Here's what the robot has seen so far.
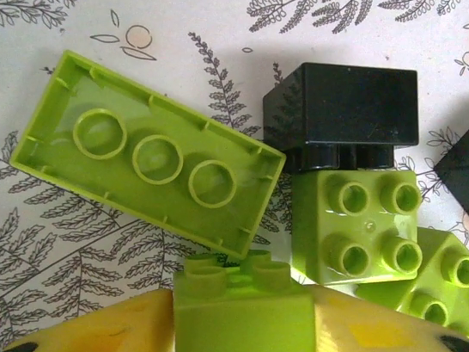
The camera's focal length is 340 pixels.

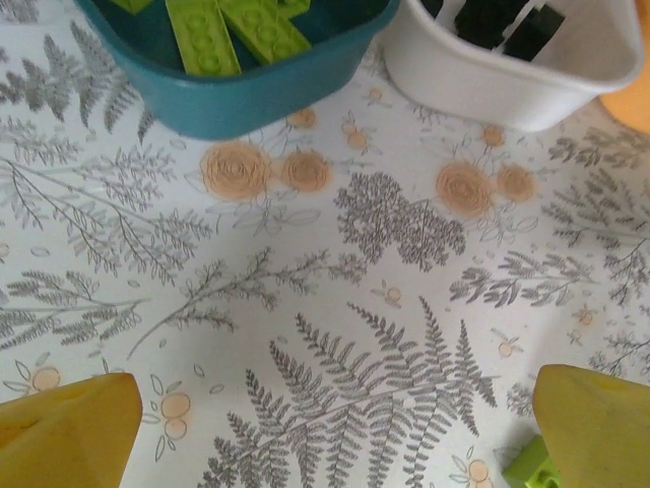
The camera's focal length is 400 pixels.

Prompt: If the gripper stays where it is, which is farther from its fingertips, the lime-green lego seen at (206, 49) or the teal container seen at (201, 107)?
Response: lime-green lego

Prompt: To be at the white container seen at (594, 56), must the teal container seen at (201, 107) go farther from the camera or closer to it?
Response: farther

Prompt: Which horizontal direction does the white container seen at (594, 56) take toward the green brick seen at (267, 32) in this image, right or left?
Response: left

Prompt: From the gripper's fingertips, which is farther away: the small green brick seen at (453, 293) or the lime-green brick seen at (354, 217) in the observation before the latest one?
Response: small green brick

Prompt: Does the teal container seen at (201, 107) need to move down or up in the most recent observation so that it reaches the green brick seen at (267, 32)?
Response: up

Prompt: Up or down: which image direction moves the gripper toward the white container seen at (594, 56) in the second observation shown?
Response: up

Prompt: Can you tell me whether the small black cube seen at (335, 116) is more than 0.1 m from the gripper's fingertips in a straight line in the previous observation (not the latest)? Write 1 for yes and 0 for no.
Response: 0

